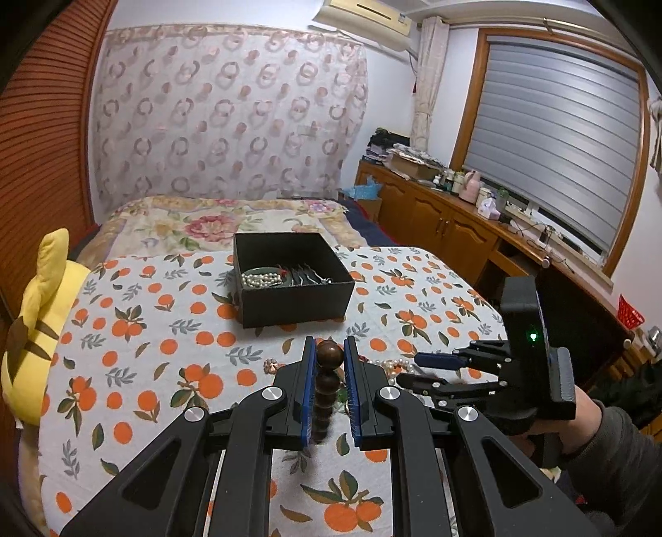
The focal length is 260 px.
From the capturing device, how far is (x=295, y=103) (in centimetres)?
169.6

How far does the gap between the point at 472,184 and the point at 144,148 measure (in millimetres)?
2482

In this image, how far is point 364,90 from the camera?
5.924 feet

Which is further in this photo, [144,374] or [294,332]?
[294,332]

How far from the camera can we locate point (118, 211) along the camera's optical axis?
0.913m

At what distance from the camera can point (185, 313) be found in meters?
0.267

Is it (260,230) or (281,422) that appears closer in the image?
(281,422)

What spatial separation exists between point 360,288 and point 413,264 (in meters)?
0.170

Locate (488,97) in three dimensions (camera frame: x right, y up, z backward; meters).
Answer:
(1.283, 1.500, -1.357)

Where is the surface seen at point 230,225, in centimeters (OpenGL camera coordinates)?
(-46.9, 25.9, -110.2)

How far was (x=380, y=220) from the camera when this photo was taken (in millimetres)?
2103

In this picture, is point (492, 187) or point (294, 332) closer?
point (294, 332)

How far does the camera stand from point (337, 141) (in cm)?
201.7

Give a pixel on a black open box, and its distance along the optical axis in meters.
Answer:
(292, 277), 0.360 meters

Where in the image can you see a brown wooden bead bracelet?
[327, 384]

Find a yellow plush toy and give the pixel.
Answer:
(37,331)

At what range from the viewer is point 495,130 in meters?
1.425

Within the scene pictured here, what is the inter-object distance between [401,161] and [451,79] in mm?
1031

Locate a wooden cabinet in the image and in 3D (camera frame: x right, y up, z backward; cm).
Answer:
(443, 222), at (74.0, 39.1, -152.9)

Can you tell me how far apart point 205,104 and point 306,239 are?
6.194 feet

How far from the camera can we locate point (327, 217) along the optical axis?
137.5 centimetres
